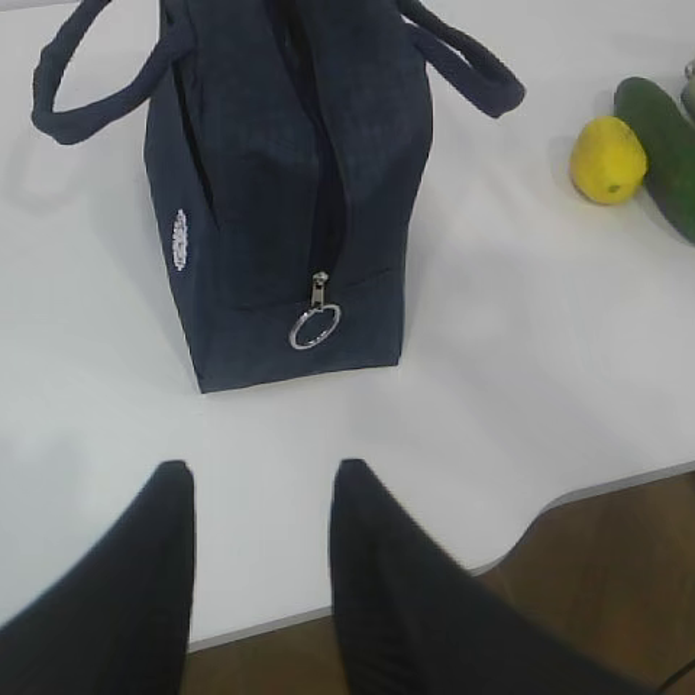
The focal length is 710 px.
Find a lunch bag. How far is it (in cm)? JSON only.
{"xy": [277, 187], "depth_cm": 30.3}
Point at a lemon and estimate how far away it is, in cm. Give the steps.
Position in the image: (608, 158)
Opposite edges: (575, 140), (641, 184)
Span in the image = √((641 − 575)² + (184 − 140)²) = 79 px
Physical span ≈ 5.4 cm
Distance = focal length × physical span / span in the image = 710 × 5.4 / 79 = 48.5 cm
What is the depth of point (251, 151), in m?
0.295
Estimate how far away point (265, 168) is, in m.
0.298
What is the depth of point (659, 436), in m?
0.402
